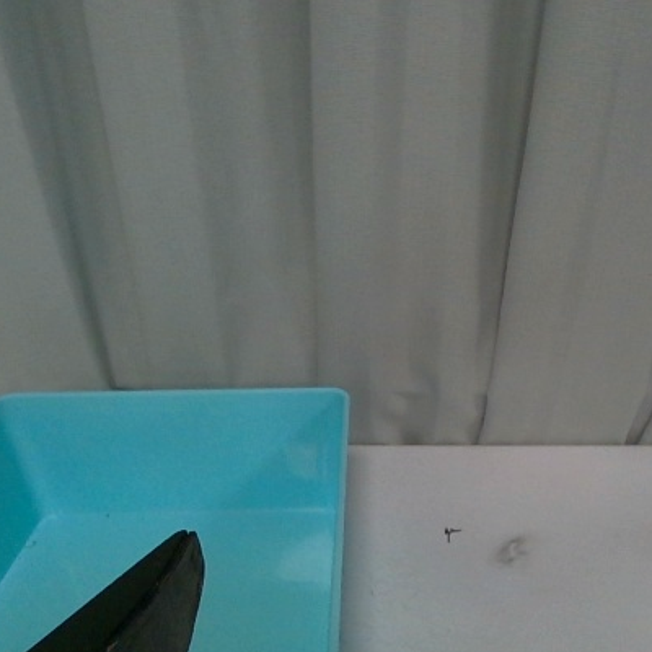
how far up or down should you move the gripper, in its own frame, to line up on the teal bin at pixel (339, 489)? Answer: down: 15.9 cm
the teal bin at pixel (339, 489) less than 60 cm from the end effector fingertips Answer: yes
